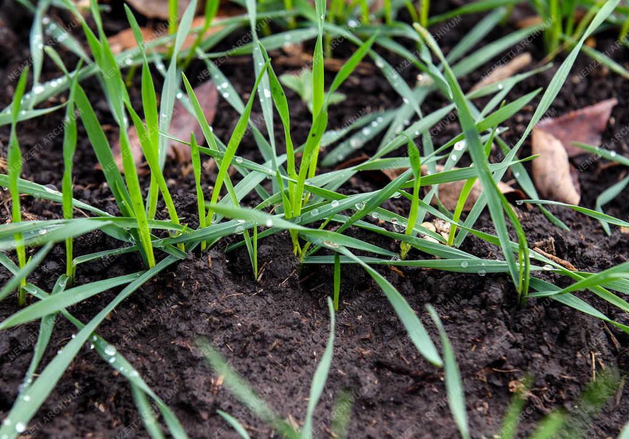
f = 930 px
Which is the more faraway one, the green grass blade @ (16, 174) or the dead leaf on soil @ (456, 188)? dead leaf on soil
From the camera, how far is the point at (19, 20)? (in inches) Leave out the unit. 20.5
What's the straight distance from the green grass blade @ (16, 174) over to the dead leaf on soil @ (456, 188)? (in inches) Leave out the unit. 7.6
